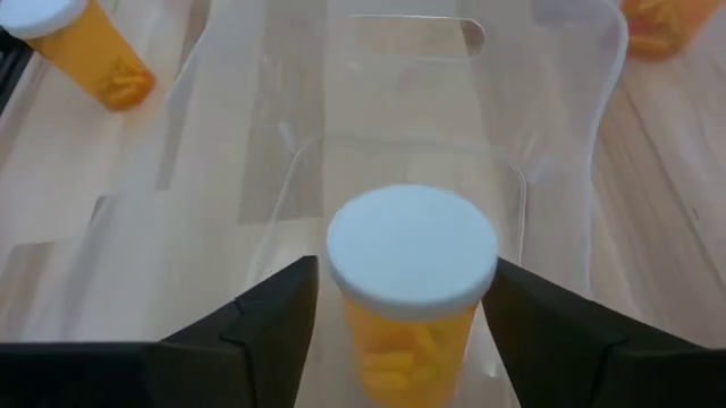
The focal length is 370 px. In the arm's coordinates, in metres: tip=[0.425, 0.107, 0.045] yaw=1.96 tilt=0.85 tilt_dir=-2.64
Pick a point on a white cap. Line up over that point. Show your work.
White cap: at (413, 246)
Spot straight below the gripper: (401, 270)
Offset right in the image ~ 0.004 m
Offset up in the image ~ -0.001 m
Image right, in the arm's axes = (cos(yaw), sin(yaw)) = (cos(1.96), sin(1.96)) = (-0.379, 0.925)
Image up, in the arm's axes = (-sin(yaw), cos(yaw)) = (-0.925, -0.379)
Move = offset right * image right + offset up * image up = 0.004 * (-0.379, 0.925) + (-0.001) * (-0.925, -0.379) = (-0.001, 0.004) m
Target = tip + move = (0.425, 0.107) + (-0.001, 0.004) = (0.424, 0.111) m
Length of the move = sqrt((-0.001)**2 + 0.004**2) = 0.004 m
Lined up already (within 0.02 m)? 0.004 < 0.02, so yes
